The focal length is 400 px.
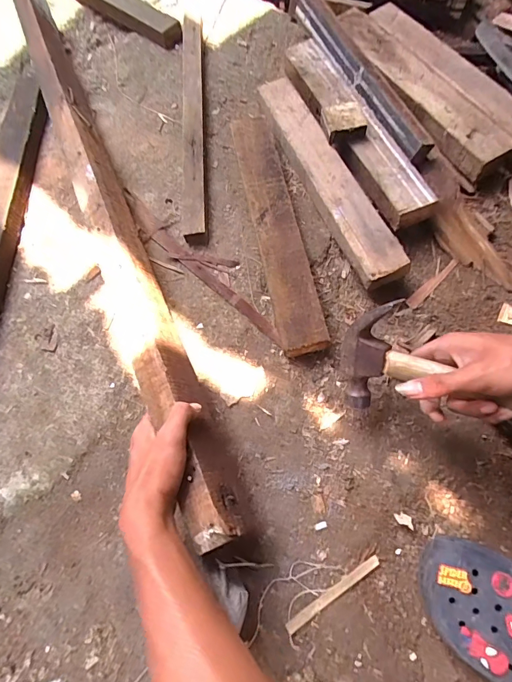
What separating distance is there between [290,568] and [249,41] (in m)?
0.874

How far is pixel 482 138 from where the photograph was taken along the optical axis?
58.5cm

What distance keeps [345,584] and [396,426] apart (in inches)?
7.25

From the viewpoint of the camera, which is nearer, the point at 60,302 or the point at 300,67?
the point at 60,302

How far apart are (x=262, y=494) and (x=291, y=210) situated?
37.9 cm

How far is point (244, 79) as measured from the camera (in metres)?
0.710

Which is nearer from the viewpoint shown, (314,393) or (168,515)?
(168,515)

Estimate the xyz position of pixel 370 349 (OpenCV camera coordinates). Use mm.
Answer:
(120, 9, 418)

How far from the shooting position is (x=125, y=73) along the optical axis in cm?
74.3

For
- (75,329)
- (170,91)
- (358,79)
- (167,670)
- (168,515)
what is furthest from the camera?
(170,91)

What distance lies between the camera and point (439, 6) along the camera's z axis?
0.734m

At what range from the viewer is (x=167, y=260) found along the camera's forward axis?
587 millimetres

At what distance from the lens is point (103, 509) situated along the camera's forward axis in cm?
47.4

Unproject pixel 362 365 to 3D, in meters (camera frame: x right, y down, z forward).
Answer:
(0.114, 0.026, 0.427)

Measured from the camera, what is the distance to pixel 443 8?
0.738 meters

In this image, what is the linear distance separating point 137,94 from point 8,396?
56.5cm

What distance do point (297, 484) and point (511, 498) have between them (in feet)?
0.799

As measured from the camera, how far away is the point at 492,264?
56.4cm

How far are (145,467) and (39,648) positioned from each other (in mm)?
256

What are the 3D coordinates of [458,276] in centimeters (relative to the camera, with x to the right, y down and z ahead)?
(28.9, -9.2, 57.0)

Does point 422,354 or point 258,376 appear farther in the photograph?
point 258,376

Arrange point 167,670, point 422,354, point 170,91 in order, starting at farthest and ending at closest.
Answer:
point 170,91 > point 422,354 > point 167,670

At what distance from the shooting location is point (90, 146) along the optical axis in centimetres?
58.2
